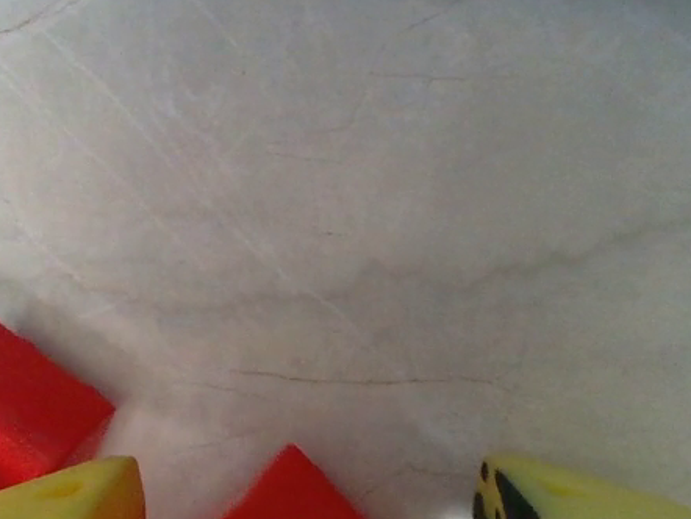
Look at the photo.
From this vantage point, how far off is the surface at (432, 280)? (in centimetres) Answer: 9.2 centimetres, roughly.
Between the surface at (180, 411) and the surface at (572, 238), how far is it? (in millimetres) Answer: 71 millimetres or so.
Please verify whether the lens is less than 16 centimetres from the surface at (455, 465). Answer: Yes
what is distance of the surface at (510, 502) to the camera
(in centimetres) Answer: 8.0 centimetres.
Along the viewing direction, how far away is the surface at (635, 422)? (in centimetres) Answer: 8.8 centimetres.
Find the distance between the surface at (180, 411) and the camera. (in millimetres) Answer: The depth is 107 millimetres.
